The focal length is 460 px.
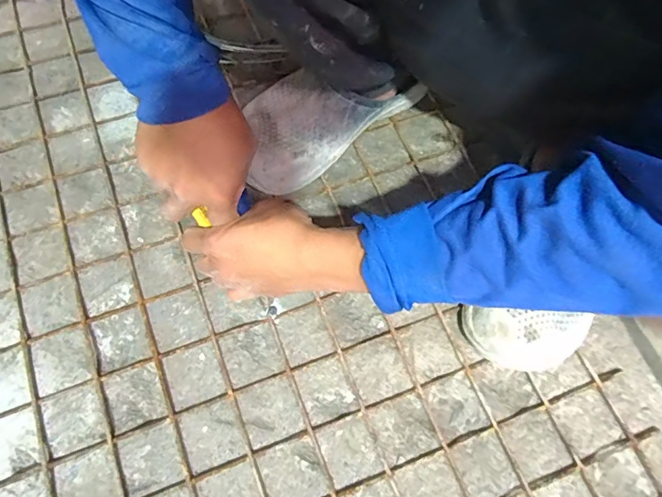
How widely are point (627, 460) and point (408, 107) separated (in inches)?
16.28

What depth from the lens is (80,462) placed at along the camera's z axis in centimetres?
38.6

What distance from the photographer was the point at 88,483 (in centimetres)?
38.4

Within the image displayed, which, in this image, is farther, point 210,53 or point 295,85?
point 295,85

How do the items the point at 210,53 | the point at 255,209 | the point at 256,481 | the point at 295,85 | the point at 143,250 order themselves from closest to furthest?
1. the point at 210,53
2. the point at 255,209
3. the point at 256,481
4. the point at 143,250
5. the point at 295,85

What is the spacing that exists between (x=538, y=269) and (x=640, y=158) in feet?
0.227

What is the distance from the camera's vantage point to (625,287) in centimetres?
24.0

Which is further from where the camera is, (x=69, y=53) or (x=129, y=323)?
(x=69, y=53)

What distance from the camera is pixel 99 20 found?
0.284 m

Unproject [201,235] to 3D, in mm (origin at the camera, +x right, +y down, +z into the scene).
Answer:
(-107, -11, 368)

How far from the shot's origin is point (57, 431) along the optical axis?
1.286 ft

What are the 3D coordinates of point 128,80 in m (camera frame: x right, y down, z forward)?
(-0.135, -0.112, 0.290)

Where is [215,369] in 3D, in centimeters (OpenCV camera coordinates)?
(-11.0, 11.4, 42.8)

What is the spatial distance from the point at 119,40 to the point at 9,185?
280mm

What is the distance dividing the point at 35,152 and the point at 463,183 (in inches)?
18.92

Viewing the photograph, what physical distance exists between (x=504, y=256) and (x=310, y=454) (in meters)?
0.269

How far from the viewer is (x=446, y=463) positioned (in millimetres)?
430

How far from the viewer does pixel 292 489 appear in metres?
0.406

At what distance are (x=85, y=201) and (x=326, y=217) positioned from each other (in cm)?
26.0

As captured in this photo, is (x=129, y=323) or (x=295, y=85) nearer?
(x=129, y=323)

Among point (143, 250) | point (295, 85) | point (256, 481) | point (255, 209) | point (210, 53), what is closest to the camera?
point (210, 53)

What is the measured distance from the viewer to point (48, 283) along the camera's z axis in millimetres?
431

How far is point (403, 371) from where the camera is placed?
0.454 m
